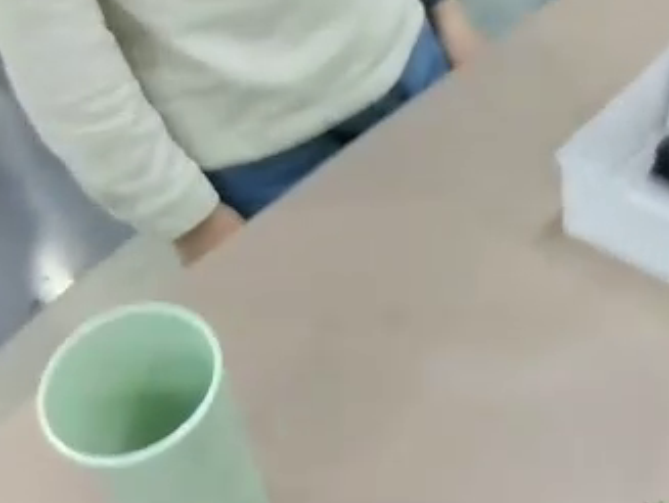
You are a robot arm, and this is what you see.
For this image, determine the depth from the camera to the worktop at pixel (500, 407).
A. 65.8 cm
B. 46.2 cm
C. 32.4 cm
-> B
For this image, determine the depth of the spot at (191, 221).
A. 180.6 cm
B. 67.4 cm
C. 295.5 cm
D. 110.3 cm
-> B
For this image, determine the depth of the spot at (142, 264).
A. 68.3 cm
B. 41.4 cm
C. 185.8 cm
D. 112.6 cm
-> C
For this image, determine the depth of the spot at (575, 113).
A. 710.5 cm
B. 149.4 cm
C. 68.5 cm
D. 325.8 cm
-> C
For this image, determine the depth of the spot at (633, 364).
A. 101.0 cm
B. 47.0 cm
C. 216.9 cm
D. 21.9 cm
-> B
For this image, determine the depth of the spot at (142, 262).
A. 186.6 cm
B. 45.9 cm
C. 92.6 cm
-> A
